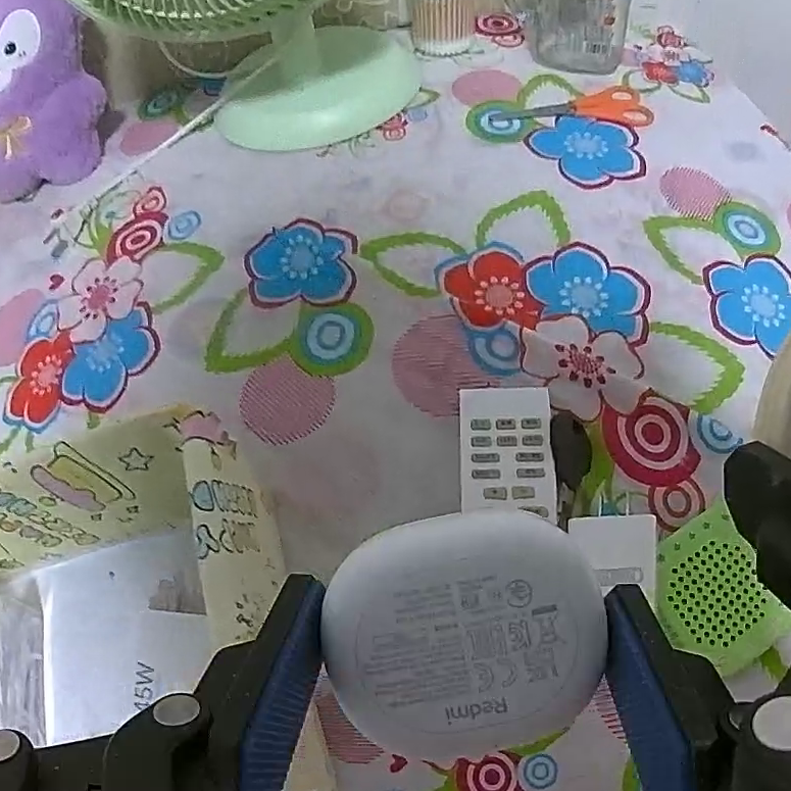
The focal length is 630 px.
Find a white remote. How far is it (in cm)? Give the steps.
Position in the image: (506, 448)
Edges: (459, 455), (552, 453)
Size in the image = sqrt((552 - 459)^2 + (455 - 453)^2) = 93 px
Real size ≈ 4.4 cm
Depth = focal length * real size / size in the image = 630 * 4.4 / 93 = 29.8 cm
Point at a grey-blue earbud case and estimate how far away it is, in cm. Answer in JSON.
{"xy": [465, 637], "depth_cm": 10.4}
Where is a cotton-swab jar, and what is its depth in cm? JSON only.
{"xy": [443, 9], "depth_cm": 44.1}
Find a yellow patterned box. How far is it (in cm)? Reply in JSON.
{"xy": [65, 535], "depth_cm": 25.5}
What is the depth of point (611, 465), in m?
0.308
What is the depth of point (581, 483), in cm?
30.4
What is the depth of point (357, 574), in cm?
10.6
